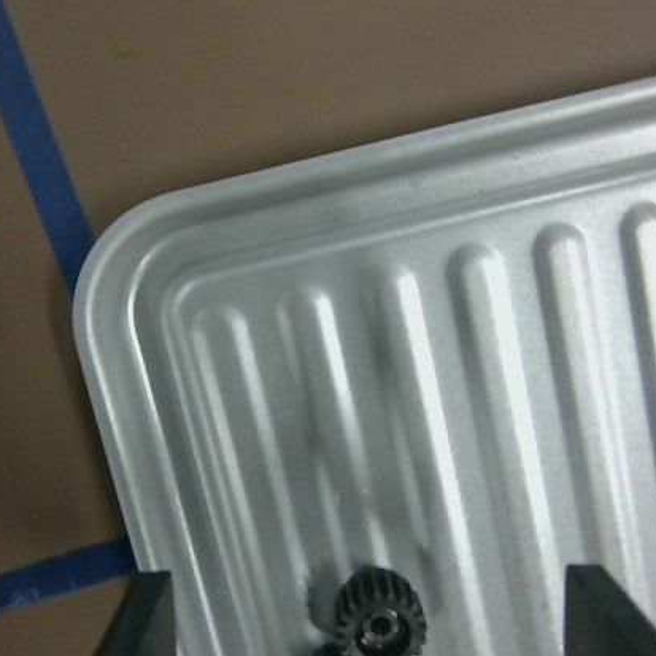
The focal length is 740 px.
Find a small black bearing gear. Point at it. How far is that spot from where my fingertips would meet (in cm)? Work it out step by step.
Where the fingertips would meet: pixel (365, 593), depth ≈ 16.0 cm
Small black bearing gear: pixel (380, 617), depth ≈ 17.5 cm
Ahead = object depth - fingertip depth = 17.5 - 16.0 = 1.5 cm
Right of the fingertips ≈ 0.5 cm
Down from the fingertips ≈ 1.1 cm
Total distance = sqrt(ahead^2 + right^2 + down^2) = sqrt(1.5^2 + 0.5^2 + 1.1^2) = 1.9 cm
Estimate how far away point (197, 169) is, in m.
0.168
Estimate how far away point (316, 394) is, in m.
0.173
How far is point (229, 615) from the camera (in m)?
0.182
